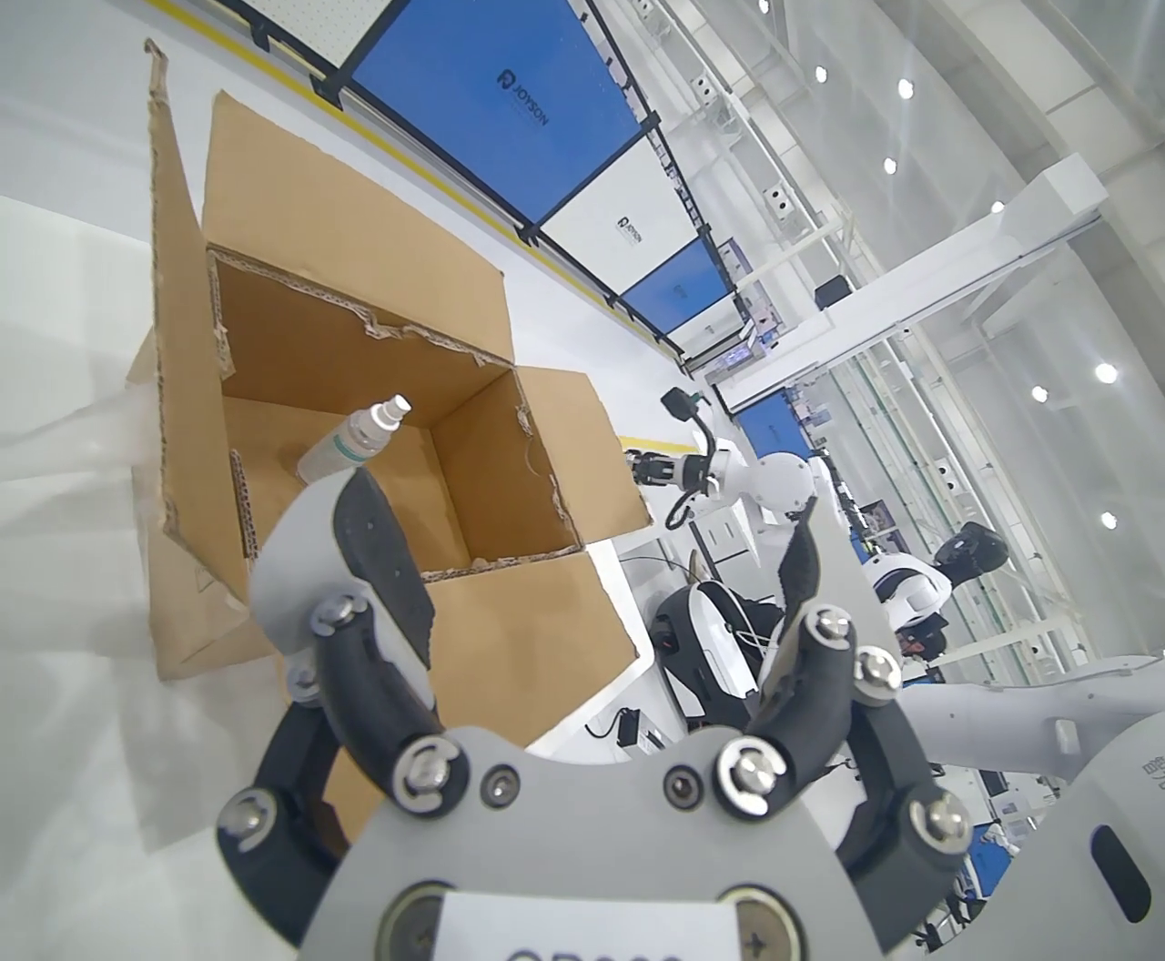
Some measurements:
The bottle @ (359, 444) — how wide is it in reality? (in centimetres) About 3.9 centimetres
If I'm looking through this camera, how far away is the box @ (300, 309)? (in centimetres) About 31.9 centimetres
